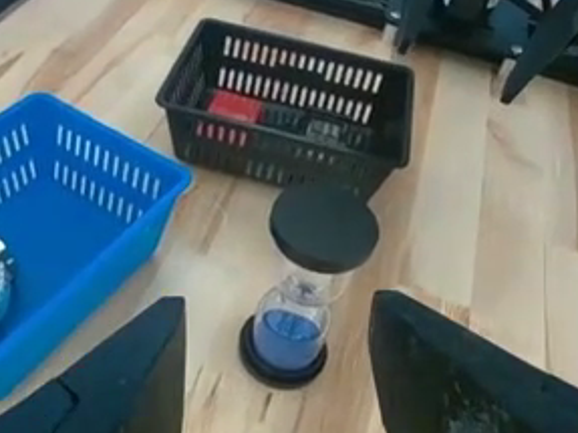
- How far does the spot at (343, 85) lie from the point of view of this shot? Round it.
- Close to 47 cm.
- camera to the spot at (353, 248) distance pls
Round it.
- Looks like 27 cm.
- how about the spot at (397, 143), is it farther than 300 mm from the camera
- Yes.
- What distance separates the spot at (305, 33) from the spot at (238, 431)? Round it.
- Close to 38 cm.
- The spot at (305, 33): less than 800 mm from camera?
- Yes.
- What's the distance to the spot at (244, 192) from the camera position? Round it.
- About 42 cm.
